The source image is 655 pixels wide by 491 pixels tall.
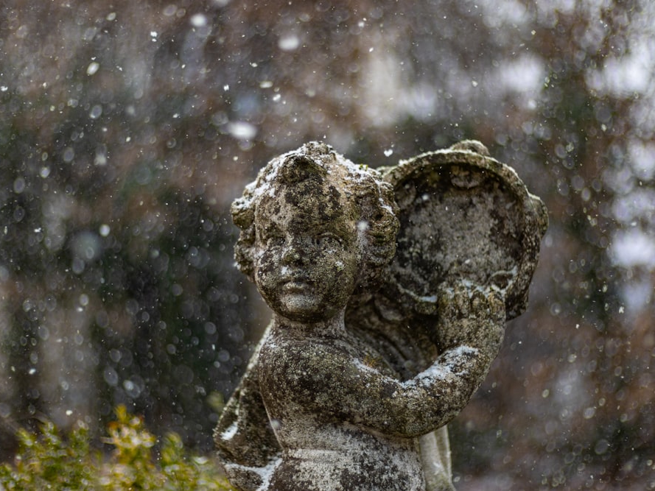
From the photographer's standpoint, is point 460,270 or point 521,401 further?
point 521,401

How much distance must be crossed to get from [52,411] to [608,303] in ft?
16.3

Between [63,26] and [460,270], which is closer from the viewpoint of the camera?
[460,270]

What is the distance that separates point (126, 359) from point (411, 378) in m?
5.74

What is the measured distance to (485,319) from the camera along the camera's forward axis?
7.53ft

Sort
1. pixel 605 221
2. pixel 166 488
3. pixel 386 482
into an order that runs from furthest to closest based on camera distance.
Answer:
pixel 605 221
pixel 166 488
pixel 386 482

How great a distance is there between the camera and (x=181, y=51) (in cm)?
762

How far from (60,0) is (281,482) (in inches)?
258

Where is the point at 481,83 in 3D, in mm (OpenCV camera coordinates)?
(1318, -1387, 7519)

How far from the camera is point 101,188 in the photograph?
299 inches

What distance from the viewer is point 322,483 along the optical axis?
2.10m

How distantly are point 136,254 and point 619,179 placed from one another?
4.09m

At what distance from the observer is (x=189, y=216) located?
7.47 meters

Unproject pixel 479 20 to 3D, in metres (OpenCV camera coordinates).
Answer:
(1.32, -1.96, 7.64)

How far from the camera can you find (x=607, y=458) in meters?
7.42

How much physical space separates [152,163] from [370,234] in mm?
5565

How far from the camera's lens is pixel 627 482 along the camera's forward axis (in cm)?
733

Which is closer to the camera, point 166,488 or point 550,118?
point 166,488

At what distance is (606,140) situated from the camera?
23.6 ft

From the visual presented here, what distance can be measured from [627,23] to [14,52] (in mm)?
5258

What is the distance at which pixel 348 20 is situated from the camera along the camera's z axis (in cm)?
773

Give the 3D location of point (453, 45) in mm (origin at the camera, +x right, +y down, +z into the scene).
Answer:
(1094, -1740, 7628)

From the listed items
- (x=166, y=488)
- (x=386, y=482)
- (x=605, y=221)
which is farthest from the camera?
(x=605, y=221)
